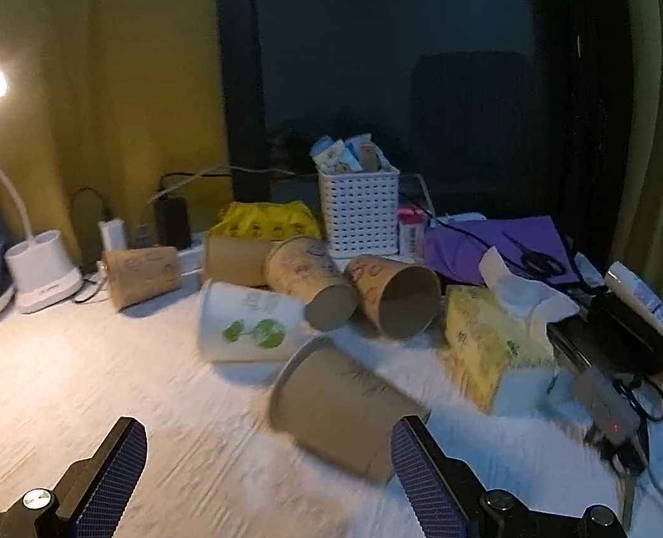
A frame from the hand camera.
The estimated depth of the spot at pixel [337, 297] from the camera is 348 mm.
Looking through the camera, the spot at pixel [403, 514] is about 191 mm away.
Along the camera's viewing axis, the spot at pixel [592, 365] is 223 mm out.
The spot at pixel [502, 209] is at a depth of 917 mm.
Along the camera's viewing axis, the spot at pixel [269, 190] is 588 mm out.
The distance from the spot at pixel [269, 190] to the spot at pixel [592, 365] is 495 mm.
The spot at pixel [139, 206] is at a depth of 477 mm.
